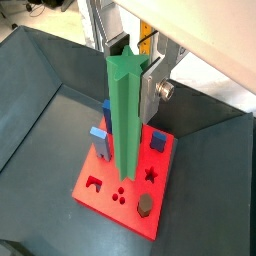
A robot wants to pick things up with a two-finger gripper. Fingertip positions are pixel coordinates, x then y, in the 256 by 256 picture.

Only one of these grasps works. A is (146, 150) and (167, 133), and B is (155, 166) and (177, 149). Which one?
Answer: A

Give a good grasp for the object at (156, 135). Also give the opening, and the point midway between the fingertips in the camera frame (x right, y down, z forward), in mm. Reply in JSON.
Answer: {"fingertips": [[147, 137], [168, 150]], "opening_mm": 64, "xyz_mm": [93, 34, 446]}

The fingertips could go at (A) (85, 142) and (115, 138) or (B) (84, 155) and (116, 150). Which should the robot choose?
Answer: A

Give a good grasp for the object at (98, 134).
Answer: [[87, 137], [114, 145]]

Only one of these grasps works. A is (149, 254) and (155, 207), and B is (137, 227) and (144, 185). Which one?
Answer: B

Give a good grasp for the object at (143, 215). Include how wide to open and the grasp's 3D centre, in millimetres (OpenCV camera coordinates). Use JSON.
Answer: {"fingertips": [[134, 201], [154, 212]], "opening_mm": 52, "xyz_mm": [47, 144, 378]}

